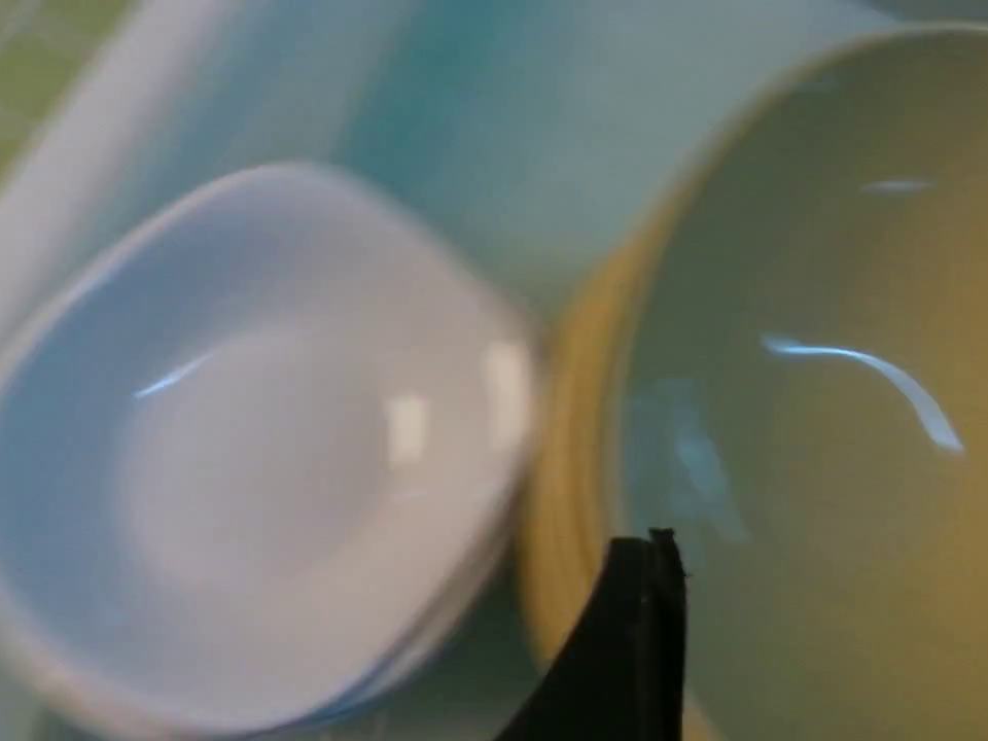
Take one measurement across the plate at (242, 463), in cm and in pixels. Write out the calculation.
Physical span ≈ 12.8 cm
Edge pixels: (66, 289), (430, 653)
Span in pixels = √((430 − 66)² + (653 − 289)²) = 515 px
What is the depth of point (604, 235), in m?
0.409
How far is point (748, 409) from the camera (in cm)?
30.5
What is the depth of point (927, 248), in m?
0.301
